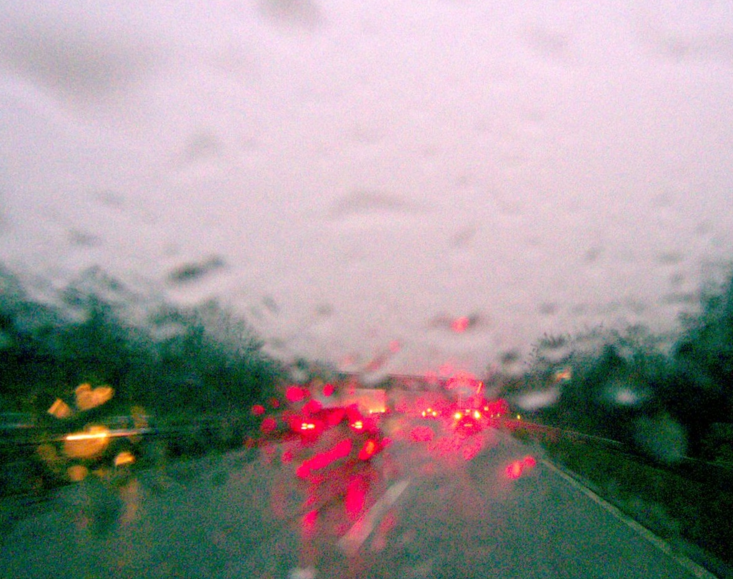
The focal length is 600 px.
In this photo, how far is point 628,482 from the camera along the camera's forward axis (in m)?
10.4

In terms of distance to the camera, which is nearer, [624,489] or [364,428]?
[624,489]

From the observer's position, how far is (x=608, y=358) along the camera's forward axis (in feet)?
66.8

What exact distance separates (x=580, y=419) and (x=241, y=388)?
502 inches

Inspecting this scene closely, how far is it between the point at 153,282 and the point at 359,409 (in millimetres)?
11508

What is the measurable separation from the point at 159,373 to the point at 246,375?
2946 mm

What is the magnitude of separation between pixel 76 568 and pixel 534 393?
17.5 metres

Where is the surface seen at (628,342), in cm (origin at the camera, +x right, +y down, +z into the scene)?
(923, 176, 2019)

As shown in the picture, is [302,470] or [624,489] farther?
[302,470]

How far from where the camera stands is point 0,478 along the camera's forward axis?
13032 millimetres

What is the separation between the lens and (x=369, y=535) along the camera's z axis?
6947 millimetres

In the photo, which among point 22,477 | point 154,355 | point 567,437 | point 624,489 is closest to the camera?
point 624,489

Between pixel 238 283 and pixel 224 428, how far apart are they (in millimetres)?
5387

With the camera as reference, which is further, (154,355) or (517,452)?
(154,355)

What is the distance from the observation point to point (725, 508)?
22.7ft

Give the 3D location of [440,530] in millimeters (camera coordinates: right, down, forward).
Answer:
(893, 2899, 7014)

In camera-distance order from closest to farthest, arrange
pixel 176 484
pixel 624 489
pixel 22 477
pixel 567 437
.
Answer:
pixel 624 489
pixel 22 477
pixel 567 437
pixel 176 484

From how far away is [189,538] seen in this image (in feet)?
72.8

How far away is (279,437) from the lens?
1494cm

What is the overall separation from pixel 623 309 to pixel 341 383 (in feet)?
36.3

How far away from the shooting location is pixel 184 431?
2305 cm

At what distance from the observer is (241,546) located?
21.6ft

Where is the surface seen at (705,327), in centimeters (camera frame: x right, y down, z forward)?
(1262, 125, 2101)
